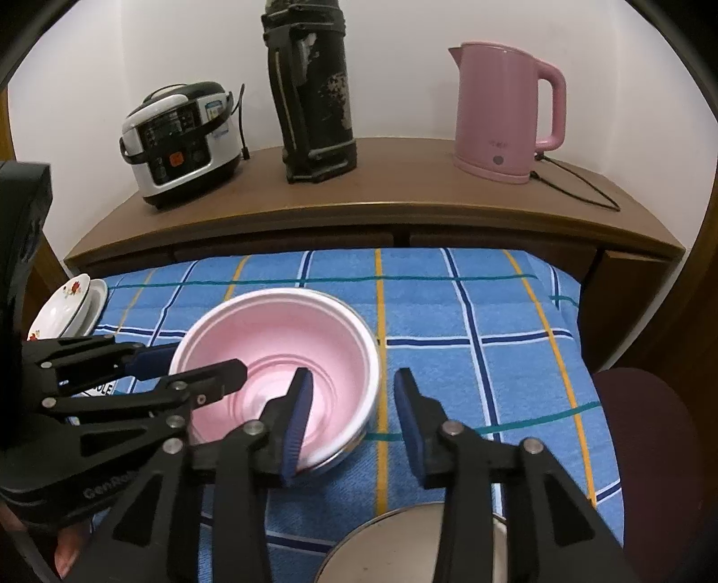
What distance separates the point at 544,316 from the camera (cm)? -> Approximately 22 cm.
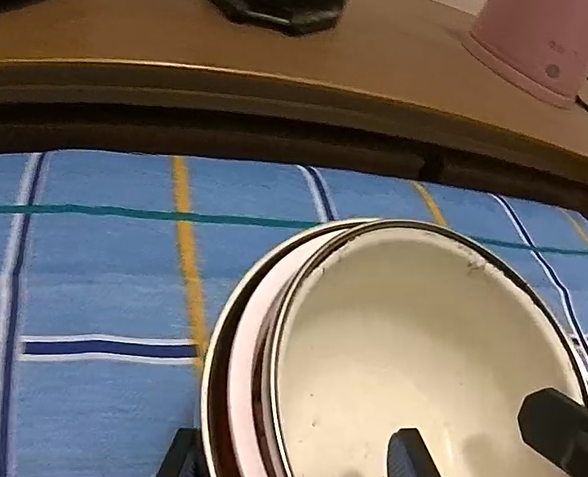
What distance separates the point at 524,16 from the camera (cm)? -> Approximately 42 cm.
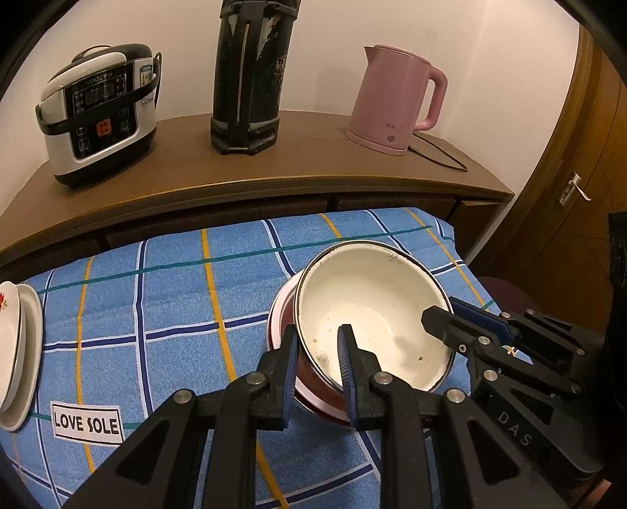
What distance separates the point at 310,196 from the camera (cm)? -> Approximately 34 cm.
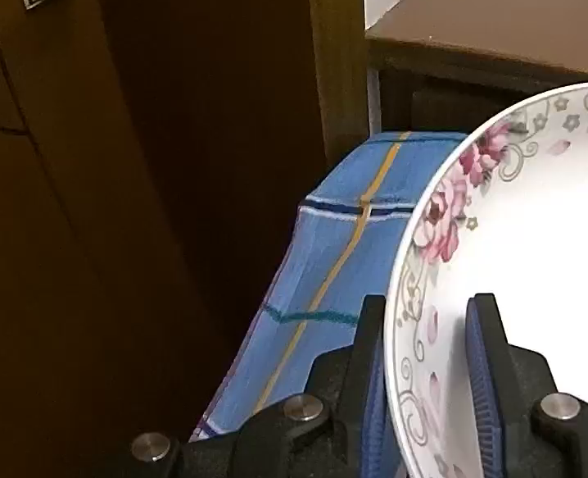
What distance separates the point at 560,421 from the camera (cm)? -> Approximately 7 cm.
